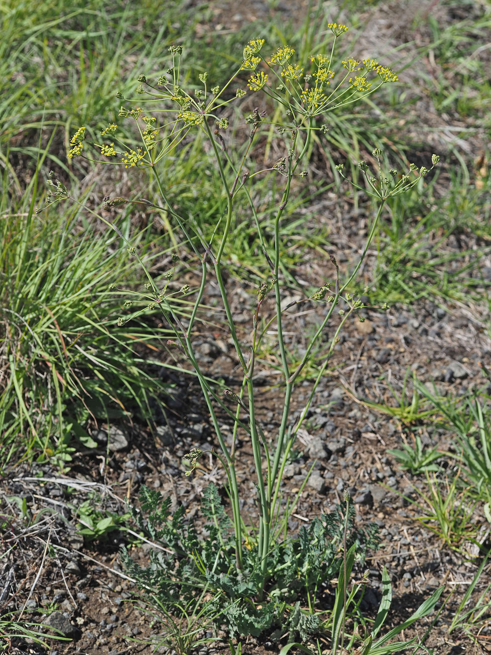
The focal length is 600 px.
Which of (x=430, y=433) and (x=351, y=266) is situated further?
(x=351, y=266)

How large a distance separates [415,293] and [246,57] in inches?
86.0

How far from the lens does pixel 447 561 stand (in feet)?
7.66

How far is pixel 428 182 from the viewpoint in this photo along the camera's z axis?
3.98m

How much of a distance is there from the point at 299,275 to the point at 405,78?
197 cm

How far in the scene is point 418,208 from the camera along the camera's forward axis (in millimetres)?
3641

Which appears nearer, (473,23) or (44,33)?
(44,33)

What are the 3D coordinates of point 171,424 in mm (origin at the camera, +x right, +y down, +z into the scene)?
(-329, 427, 2674)

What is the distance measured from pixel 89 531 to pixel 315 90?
166 cm

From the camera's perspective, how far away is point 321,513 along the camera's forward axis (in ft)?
7.92

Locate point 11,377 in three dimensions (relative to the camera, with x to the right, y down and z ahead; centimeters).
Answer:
(-94, 20, 242)

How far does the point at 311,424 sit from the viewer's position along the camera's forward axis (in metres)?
2.75

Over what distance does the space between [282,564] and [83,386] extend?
1099 mm

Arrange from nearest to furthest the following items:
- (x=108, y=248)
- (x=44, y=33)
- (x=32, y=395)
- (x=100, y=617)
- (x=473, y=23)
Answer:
(x=100, y=617), (x=32, y=395), (x=108, y=248), (x=44, y=33), (x=473, y=23)

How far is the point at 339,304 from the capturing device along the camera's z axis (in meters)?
3.30

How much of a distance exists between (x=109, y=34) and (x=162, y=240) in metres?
1.94

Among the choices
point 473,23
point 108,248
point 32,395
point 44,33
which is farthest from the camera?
point 473,23

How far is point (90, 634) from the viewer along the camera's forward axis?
200 cm

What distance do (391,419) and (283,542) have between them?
1.03 meters

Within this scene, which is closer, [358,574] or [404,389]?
[358,574]

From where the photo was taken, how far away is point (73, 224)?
9.80 ft

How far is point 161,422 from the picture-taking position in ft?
8.83

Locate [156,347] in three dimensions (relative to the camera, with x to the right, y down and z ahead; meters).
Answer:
(-0.43, 0.09, 2.87)
